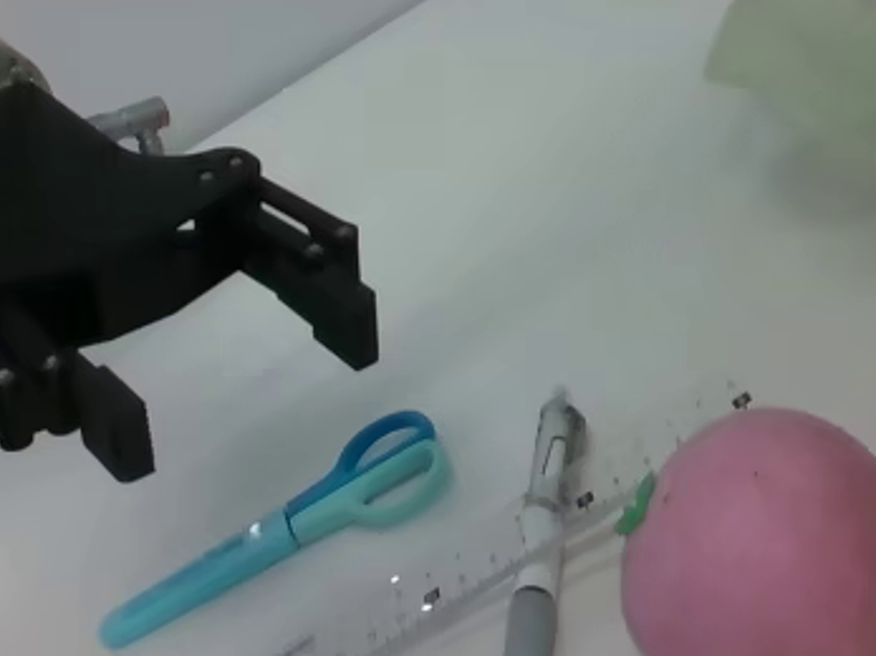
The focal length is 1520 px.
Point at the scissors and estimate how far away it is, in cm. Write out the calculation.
Pixel: (362, 475)
Edges: (132, 642), (435, 441)
Apparent size = sqrt((435 - 132)^2 + (642 - 441)^2) = 364 px
True size: about 11.3 cm
Distance = focal length * true size / apparent size = 1520 * 11.3 / 364 = 47.2 cm
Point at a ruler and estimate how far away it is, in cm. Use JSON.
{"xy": [420, 599], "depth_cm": 42.4}
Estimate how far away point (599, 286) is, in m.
0.541
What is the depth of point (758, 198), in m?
0.545
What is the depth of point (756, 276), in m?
0.501
